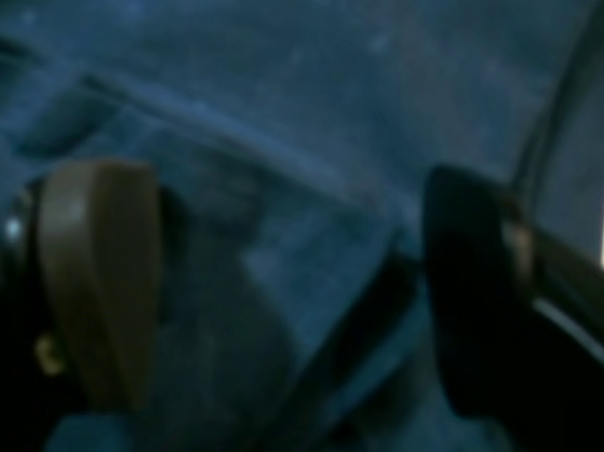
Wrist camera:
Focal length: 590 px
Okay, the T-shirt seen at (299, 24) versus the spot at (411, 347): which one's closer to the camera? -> The spot at (411, 347) is closer to the camera.
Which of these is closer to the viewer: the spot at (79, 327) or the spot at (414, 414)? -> The nearer one is the spot at (79, 327).
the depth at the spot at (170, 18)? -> 137 millimetres from the camera.
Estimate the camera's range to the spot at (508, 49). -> I'd estimate 140 millimetres.
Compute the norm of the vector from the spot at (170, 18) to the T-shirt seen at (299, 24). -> They're about 30 millimetres apart.
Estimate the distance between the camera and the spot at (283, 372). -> That's 110 millimetres.
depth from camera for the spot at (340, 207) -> That's 116 millimetres.
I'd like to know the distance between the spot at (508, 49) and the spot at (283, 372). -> roughly 90 millimetres
